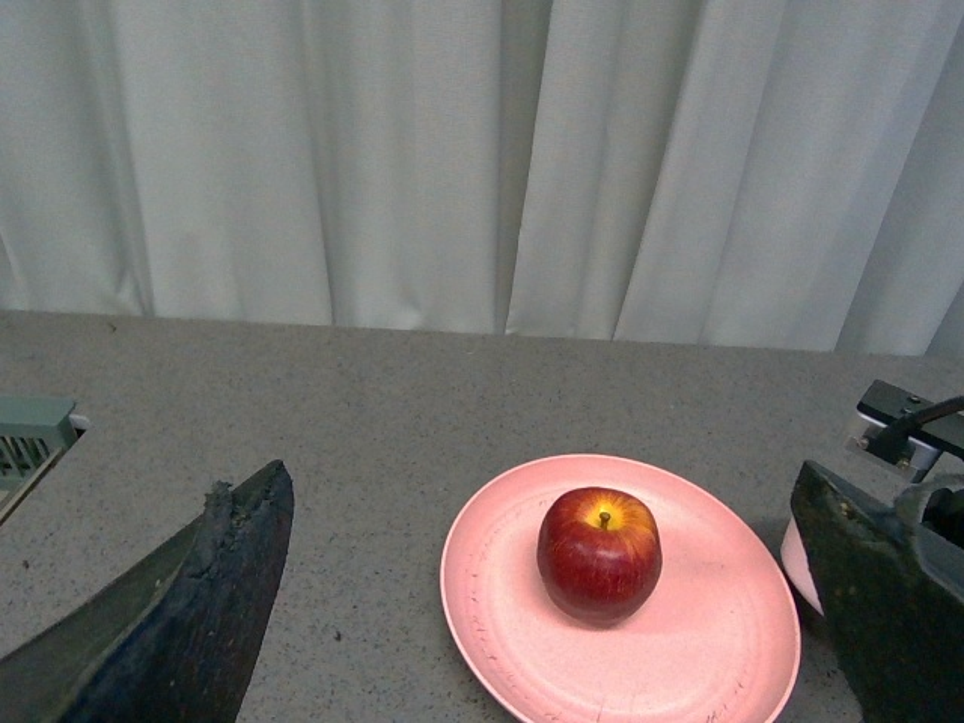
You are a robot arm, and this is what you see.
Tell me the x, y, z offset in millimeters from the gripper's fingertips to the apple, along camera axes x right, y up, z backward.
(57, -86, -247)
